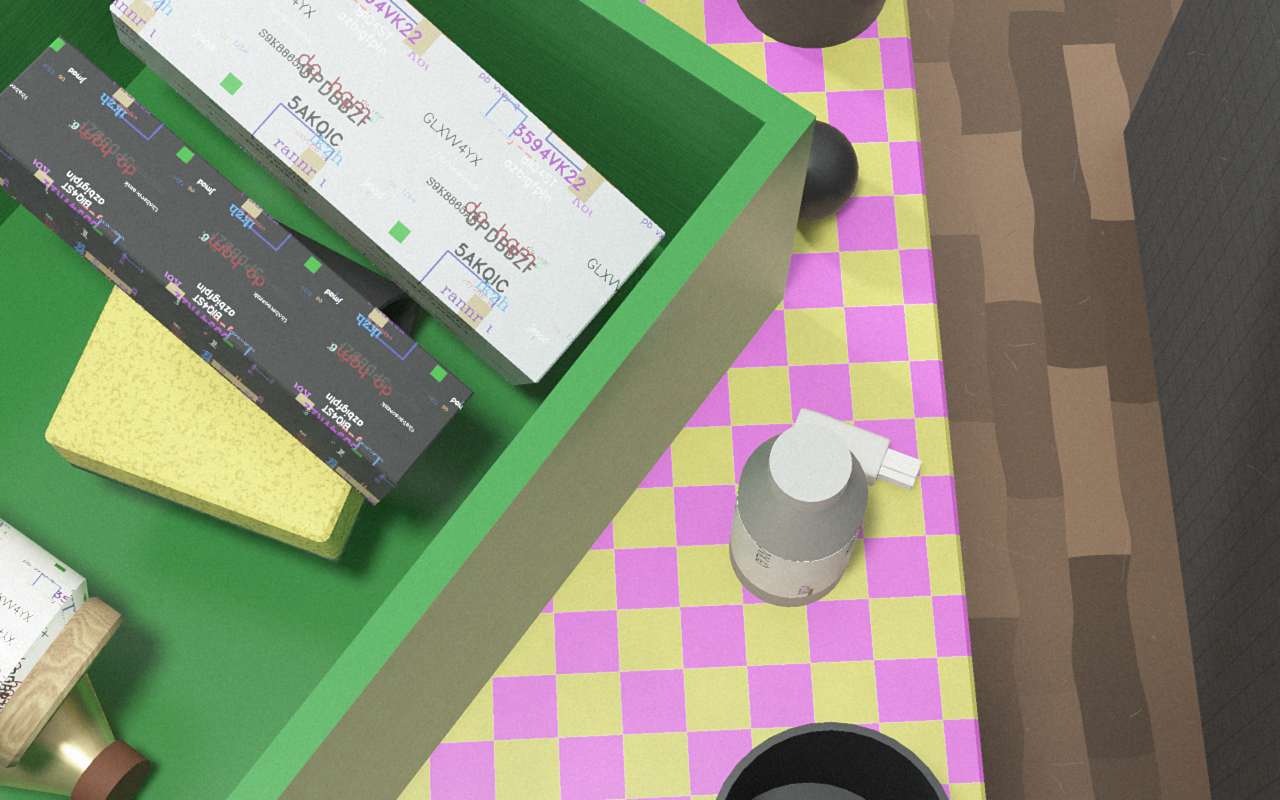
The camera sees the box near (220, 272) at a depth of 815 mm.
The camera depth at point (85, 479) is 962 mm.
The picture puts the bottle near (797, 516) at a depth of 864 mm.
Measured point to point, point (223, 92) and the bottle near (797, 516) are 259 mm apart.
